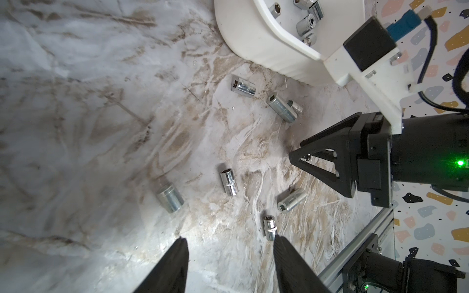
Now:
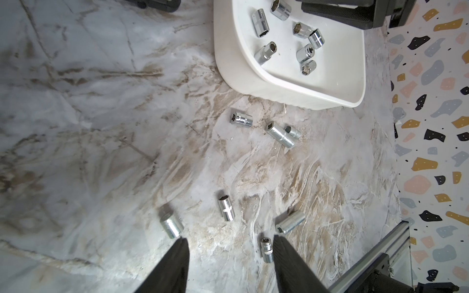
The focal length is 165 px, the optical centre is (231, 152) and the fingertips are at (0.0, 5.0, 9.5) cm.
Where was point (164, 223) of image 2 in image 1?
[161, 196]
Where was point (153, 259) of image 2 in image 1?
[149, 238]
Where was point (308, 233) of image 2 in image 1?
[308, 212]
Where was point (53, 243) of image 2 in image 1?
[22, 217]
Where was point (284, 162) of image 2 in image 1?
[285, 138]
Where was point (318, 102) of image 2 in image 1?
[320, 76]
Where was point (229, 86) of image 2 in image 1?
[231, 49]
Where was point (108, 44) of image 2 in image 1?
out of view
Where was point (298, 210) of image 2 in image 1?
[299, 188]
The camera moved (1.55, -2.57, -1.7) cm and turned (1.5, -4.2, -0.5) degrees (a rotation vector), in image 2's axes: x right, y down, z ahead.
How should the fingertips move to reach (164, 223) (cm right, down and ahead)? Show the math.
Match in image 1: (161, 196)
Lens distortion: small, but non-square pixels can throw off triangulation
Depth ≈ 15.0 cm
Right of the camera ≈ -6.1 cm
Down from the camera ≈ 6.0 cm
Offset = (right, down, depth) − fingertips = (-6.1, 6.0, 15.0) − (0.0, 5.0, 9.5) = (-6.1, 1.0, 5.5) cm
Between the fingers? no
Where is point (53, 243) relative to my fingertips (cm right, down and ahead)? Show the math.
Match in image 1: (22, 217)
Lens distortion: small
Without the rotation = (22, 217) rotated by (-1.5, 4.2, 0.5) degrees = (49, 215)
Parallax in y = 215 − 243 = -28 px
Pixels from centre = 215 − 152 = 63 px
Depth = (focal length × move down − pixels from centre × move ahead) ÷ parallax = (165 × (-2.57) − 63 × (-1.7)) ÷ (-28) = (-424.05 − (-107.1)) ÷ (-28) = -316.95 ÷ (-28) = 11.3 cm
Right of the camera ≈ -12.3 cm
Down from the camera ≈ 5.8 cm
Offset = (right, down, depth) − fingertips = (-12.3, 5.8, 11.3) − (0.0, 5.0, 9.5) = (-12.3, 0.8, 1.8) cm
Between the fingers? no
